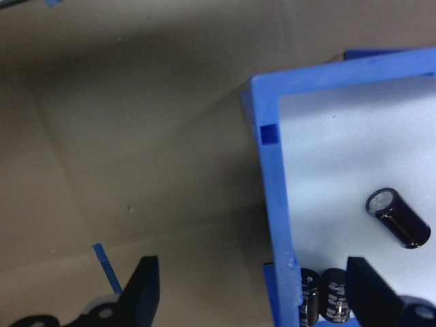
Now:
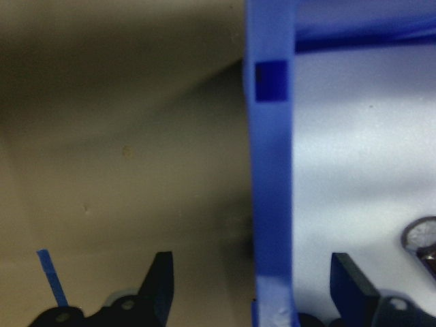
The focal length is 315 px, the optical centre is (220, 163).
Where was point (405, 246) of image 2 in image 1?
[368, 211]
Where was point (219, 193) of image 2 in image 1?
[230, 186]
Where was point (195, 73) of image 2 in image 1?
[206, 100]
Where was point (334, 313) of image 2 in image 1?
[325, 266]
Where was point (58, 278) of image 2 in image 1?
[110, 264]
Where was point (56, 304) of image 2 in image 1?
[110, 285]
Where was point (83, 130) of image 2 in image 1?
[123, 150]
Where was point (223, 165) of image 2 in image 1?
[232, 165]
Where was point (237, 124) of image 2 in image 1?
[240, 134]
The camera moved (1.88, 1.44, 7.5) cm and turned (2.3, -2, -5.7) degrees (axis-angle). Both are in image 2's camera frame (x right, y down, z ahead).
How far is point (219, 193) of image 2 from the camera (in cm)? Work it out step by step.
Match in image 1: (230, 186)
Lens distortion: small
Corrected for the turn = (230, 186) rotated by (-2.3, 2, 5.7) degrees = (238, 200)
Parallax in x = 238 - 219 = 19 px
Pixels from centre = 238 - 220 = 18 px
Depth = (focal length × move right - pixels from centre × move ahead) / parallax = (315 × 1.88 - 18 × 7.5) / 19 = (592.2 - 135) / 19 = 457.2 / 19 = 24.1 cm
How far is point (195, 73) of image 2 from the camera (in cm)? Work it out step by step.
Match in image 1: (206, 100)
Lens distortion: small
Corrected for the turn = (206, 100) rotated by (-2.3, 2, 5.7) degrees = (223, 113)
Parallax in y = 113 - 73 = 40 px
Pixels from centre = 113 - 163 = -50 px
Depth = (focal length × move down - pixels from centre × move ahead) / parallax = (315 × 1.44 - (-50) × 7.5) / 40 = (453.6 - (-375)) / 40 = 828.6 / 40 = 20.7 cm
